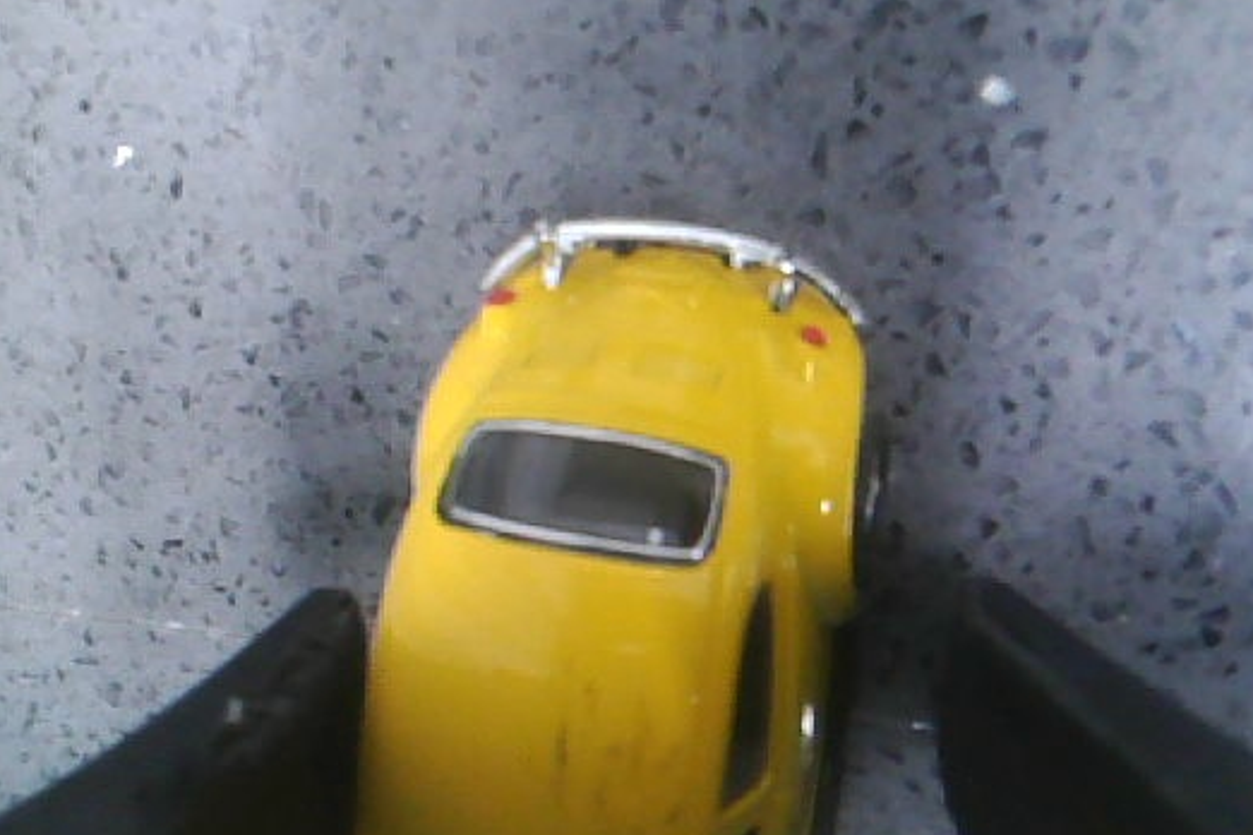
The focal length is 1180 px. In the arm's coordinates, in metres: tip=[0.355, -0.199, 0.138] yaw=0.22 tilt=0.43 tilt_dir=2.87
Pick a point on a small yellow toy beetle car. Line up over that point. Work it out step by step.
Small yellow toy beetle car: at (622, 581)
Going straight down, the gripper lands at: (643, 727)
Offset right in the picture ≈ 0.002 m
Offset up in the picture ≈ 0.019 m
Picture right, in the arm's axes = (cos(yaw), sin(yaw)) = (cos(0.22), sin(0.22)) = (0.976, 0.218)
Picture up, in the arm's axes = (-sin(yaw), cos(yaw)) = (-0.218, 0.976)
Move = offset right * picture right + offset up * picture up = 0.002 * (0.976, 0.218) + 0.019 * (-0.218, 0.976) = (-0.002, 0.019) m
Target = tip + move = (0.355, -0.199) + (-0.002, 0.019) = (0.353, -0.180) m
Distance to move = sqrt((-0.002)^2 + 0.019^2) = 0.019 m
Lined up before the move (within 0.02 m)? 0.019 < 0.02, so yes
